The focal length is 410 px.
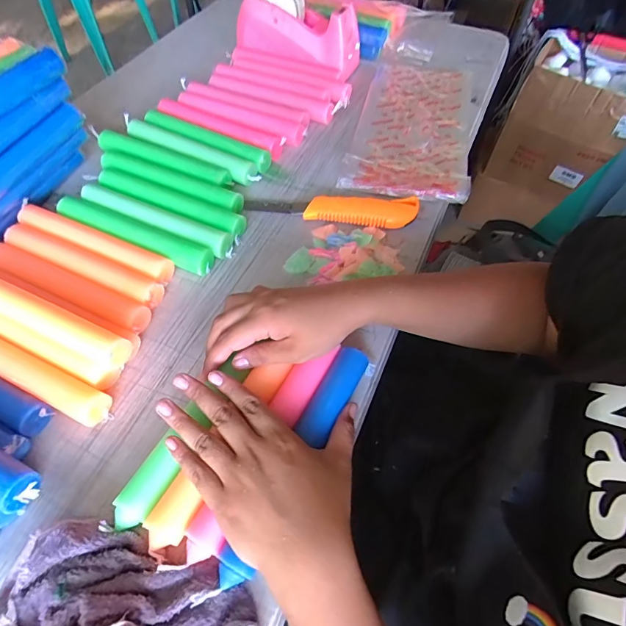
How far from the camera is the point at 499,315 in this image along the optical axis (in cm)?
35.8

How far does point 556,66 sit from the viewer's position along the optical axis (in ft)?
4.279

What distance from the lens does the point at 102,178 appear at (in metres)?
0.497

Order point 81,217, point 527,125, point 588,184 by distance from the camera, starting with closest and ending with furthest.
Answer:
point 81,217, point 588,184, point 527,125

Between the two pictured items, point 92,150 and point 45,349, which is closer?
point 45,349

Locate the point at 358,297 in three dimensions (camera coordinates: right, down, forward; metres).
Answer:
(0.038, -0.013, 0.341)

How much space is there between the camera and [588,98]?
1.074 m

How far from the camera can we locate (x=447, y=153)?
1.789 ft

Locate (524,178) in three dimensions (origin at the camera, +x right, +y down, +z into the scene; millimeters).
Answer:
(660, -419, 1281)

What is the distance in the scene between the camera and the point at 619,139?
109.2 cm

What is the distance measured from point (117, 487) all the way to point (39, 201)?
37.7 cm

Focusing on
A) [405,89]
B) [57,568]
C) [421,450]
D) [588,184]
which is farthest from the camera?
[588,184]

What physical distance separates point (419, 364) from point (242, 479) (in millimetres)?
332

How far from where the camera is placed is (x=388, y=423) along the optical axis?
1.761 feet

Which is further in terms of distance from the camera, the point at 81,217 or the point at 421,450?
the point at 421,450

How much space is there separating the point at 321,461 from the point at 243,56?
0.635 metres

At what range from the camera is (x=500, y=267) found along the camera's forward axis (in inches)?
15.23

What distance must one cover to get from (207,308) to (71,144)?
0.297m

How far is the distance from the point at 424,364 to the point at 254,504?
34.0 centimetres

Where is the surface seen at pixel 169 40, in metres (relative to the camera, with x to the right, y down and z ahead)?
(-0.252, -0.478, 0.719)

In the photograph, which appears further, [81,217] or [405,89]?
[405,89]

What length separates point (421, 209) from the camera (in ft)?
1.627

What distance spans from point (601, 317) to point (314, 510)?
23.9 cm
